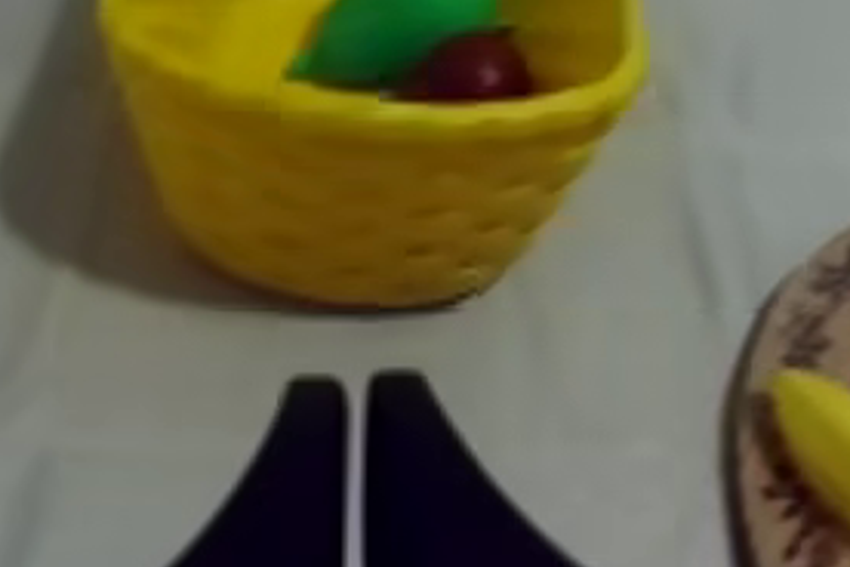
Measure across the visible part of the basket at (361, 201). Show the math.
Physical size: about 17.5 cm
Edge pixels: (106, 41), (642, 41)
Size in the image = 642 - 106 = 536 px
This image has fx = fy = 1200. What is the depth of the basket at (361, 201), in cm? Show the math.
Distance = focal length * physical size / size in the image = 1200 * 17.5 / 536 = 39.2 cm
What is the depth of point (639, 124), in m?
0.52
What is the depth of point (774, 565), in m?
0.34
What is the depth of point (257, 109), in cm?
35.4
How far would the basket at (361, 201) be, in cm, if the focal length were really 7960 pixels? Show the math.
Distance = focal length * physical size / size in the image = 7960 * 17.5 / 536 = 259.9 cm
